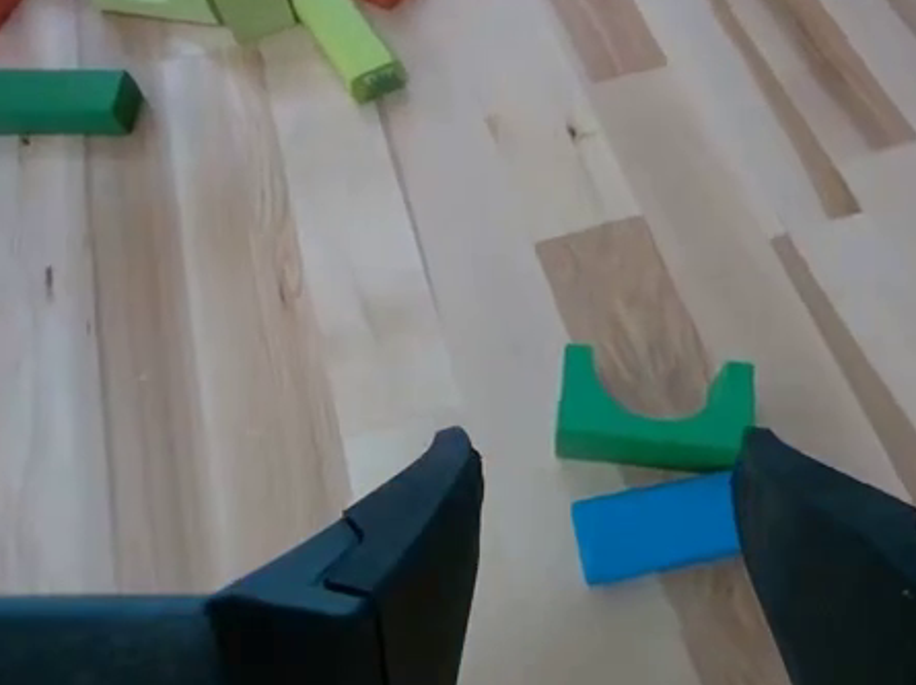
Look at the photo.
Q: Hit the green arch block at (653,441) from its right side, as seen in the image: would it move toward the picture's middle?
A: yes
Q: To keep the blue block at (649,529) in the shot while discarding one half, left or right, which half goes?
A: left
